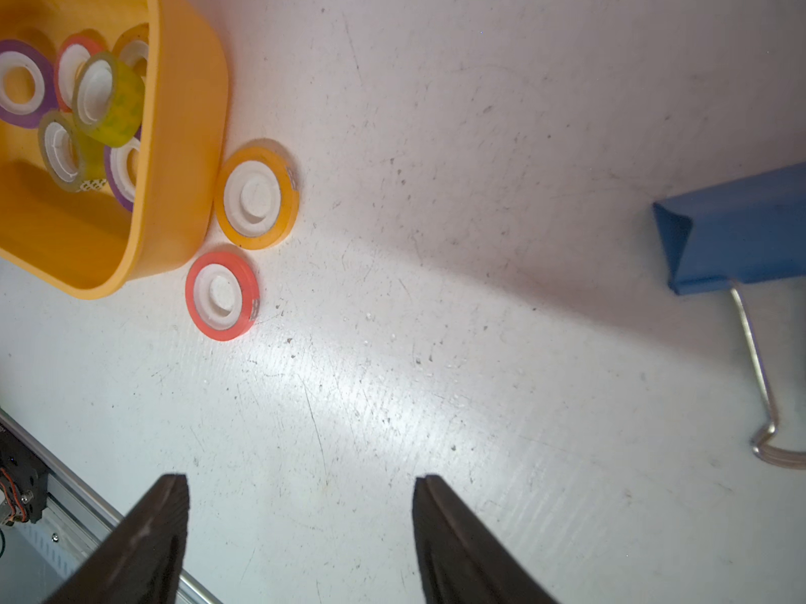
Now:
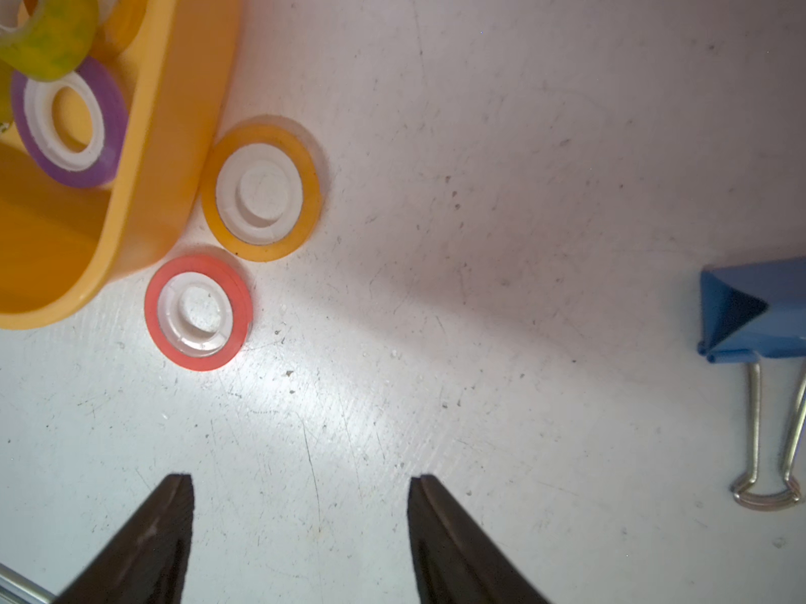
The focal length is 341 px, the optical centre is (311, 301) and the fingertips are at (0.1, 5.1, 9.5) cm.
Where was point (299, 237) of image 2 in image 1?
[285, 227]
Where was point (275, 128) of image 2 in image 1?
[259, 148]
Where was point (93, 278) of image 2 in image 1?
[130, 259]
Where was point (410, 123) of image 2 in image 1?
[356, 123]
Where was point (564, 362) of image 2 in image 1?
[524, 311]
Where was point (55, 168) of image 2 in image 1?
[126, 201]
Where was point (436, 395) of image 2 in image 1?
[409, 352]
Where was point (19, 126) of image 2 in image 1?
[108, 178]
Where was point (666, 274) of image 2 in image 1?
[614, 211]
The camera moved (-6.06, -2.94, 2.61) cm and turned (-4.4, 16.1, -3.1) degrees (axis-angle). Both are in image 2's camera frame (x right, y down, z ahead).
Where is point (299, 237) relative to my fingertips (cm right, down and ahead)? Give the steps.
Match in image 1: (285, 227)
Lens distortion: small
Without the rotation = (285, 227) rotated by (4.4, -16.1, 3.1) degrees = (187, 189)
Parallax in x = 187 - 299 = -112 px
Pixels from centre = 187 - 311 = -124 px
Depth = (focal length * move right - pixels from centre * move ahead) / parallax = (341 * (-6.06) - (-124) * 2.61) / (-112) = (-2066.46 - (-323.64)) / (-112) = -1742.82 / (-112) = 15.6 cm
Right of the camera ~ -0.6 cm
Down from the camera ~ -2.7 cm
Offset = (right, down, depth) - fingertips = (-0.6, -2.7, 15.6) - (0.1, 5.1, 9.5) = (-0.7, -7.8, 6.1) cm
Between the fingers? no
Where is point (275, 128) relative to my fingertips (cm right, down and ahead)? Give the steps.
Match in image 1: (259, 148)
Lens distortion: small
Without the rotation = (259, 148) rotated by (4.4, -16.1, 3.1) degrees = (160, 94)
Parallax in x = 160 - 275 = -115 px
Pixels from centre = 160 - 311 = -151 px
Depth = (focal length * move right - pixels from centre * move ahead) / parallax = (341 * (-6.06) - (-151) * 2.61) / (-115) = (-2066.46 - (-394.11)) / (-115) = -1672.35 / (-115) = 14.5 cm
Right of the camera ~ -1.6 cm
Down from the camera ~ -6.9 cm
Offset = (right, down, depth) - fingertips = (-1.6, -6.9, 14.5) - (0.1, 5.1, 9.5) = (-1.7, -12.0, 5.0) cm
Between the fingers? no
